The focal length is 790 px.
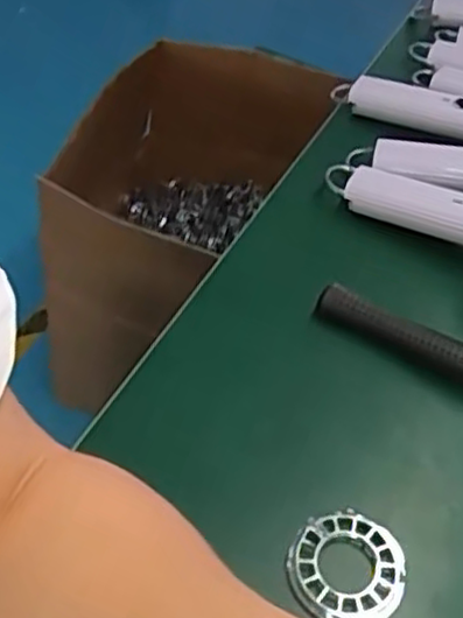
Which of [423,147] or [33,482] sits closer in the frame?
[33,482]

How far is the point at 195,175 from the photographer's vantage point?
4.562ft

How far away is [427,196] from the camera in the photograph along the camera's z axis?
57.8 centimetres

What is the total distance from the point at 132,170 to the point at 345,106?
2.551 ft

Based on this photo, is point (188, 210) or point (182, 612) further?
point (188, 210)

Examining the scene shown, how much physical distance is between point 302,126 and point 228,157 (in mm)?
158

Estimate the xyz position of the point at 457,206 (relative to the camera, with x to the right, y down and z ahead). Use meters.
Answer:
(0.166, -0.075, 0.566)

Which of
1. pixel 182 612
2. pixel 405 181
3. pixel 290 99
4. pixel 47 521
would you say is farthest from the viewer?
pixel 290 99

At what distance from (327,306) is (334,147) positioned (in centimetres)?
17.1

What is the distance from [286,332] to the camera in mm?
518

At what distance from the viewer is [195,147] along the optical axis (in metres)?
1.329

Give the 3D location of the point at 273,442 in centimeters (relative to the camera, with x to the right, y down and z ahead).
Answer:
(2.5, 7.9, 47.6)

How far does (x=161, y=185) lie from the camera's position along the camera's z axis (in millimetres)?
1410

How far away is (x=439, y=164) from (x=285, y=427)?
259 millimetres

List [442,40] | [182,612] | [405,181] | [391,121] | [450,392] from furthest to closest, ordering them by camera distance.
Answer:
[442,40]
[391,121]
[405,181]
[450,392]
[182,612]

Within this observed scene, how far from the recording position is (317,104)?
1.222 meters

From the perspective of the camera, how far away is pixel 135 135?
1.339 m

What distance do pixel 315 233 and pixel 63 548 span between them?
0.341 metres

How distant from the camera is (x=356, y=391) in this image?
19.13 inches

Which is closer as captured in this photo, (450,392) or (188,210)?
(450,392)

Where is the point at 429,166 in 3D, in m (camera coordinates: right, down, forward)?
(0.156, -0.112, 0.606)

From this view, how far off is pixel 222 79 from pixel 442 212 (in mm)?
745

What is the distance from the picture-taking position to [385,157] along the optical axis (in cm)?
61.7
